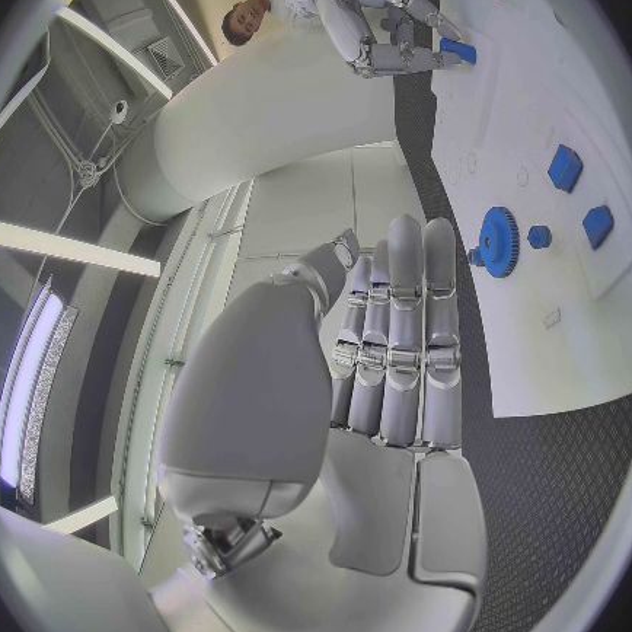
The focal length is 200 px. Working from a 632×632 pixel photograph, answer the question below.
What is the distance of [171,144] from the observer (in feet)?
3.058

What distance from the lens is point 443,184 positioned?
29.4 cm

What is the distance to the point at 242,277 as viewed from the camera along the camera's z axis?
1.301 metres

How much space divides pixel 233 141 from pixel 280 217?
542 mm

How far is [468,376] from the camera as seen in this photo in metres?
0.265

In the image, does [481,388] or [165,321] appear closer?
[481,388]

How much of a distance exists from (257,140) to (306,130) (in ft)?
1.051

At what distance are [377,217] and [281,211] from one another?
69.2 centimetres

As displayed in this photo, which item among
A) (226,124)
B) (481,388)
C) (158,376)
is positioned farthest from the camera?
(158,376)

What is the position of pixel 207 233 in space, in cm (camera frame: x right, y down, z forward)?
(-122.1, -74.4, 195.4)

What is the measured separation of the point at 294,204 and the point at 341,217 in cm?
37.7

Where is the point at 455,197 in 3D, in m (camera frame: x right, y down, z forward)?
(0.230, -0.156, 0.257)

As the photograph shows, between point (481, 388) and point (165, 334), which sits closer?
point (481, 388)

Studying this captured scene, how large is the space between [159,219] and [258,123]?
4.262ft

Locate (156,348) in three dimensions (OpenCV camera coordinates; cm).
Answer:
(-119.7, 20.1, 119.2)

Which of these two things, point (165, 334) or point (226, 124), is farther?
point (165, 334)

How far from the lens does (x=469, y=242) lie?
0.763ft

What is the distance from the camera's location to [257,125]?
0.952 m

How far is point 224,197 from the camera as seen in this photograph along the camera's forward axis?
2.235 m

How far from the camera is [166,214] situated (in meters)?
1.454

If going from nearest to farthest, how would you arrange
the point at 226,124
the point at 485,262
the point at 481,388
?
the point at 485,262 → the point at 481,388 → the point at 226,124

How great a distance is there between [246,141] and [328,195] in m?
0.636

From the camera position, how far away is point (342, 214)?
124.4 centimetres
